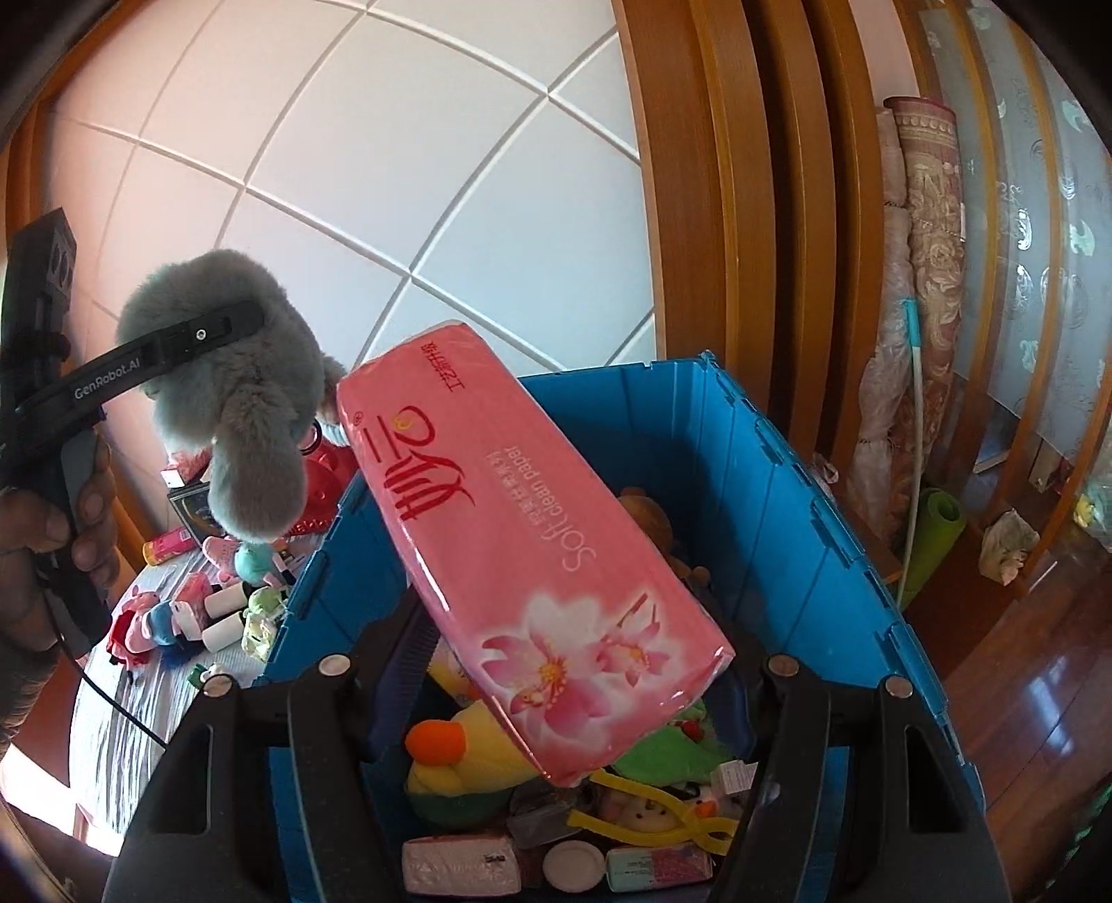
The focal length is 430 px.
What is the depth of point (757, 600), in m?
0.370
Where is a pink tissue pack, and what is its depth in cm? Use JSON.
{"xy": [565, 615], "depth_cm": 8.2}
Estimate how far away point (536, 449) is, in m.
0.102
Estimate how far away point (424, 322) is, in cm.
76.0
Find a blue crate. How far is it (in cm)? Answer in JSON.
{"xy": [669, 428], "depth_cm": 58.4}
